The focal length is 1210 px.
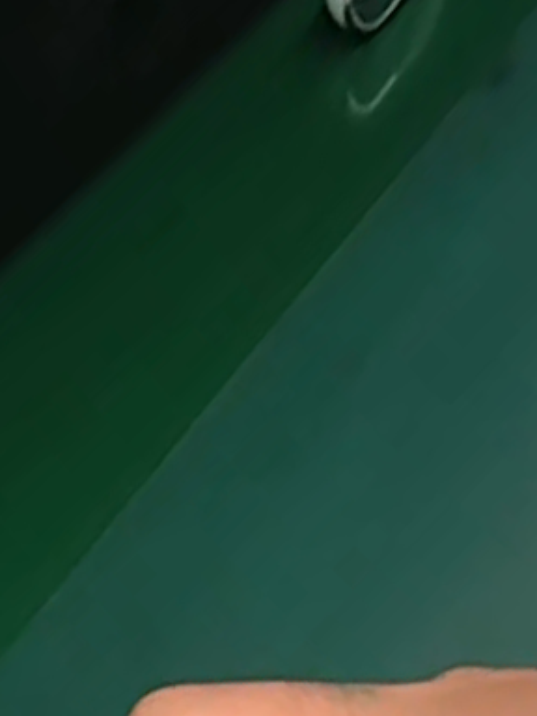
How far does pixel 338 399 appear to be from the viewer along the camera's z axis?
1.642 ft

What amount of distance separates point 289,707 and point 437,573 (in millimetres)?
337

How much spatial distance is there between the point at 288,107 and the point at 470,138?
14.3 cm

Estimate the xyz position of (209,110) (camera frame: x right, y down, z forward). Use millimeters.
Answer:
(-37, -151, 759)

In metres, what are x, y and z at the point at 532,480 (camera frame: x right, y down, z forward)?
(0.105, 0.049, 0.489)

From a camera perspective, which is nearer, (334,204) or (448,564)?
(448,564)

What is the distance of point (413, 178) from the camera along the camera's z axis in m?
0.606

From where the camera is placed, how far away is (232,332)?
0.791 m

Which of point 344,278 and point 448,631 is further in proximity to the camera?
point 344,278

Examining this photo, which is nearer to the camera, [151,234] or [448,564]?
[448,564]

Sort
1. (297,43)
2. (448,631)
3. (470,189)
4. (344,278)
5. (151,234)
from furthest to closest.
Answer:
(151,234) > (297,43) > (470,189) > (344,278) > (448,631)

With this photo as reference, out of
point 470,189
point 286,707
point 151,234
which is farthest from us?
point 151,234

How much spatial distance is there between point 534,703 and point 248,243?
2.100 feet

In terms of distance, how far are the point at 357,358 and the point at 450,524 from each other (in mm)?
81

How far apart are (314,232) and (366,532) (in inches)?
12.73

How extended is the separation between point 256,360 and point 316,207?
0.280 metres

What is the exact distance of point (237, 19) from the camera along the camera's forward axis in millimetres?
862

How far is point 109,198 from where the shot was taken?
801 millimetres

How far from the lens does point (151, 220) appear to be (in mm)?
788

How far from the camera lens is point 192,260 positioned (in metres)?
0.784

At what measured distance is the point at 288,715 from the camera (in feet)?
0.459

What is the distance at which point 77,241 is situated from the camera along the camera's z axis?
81.0 centimetres

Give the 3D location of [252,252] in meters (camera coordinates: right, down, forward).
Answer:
(-0.011, -0.066, 0.774)
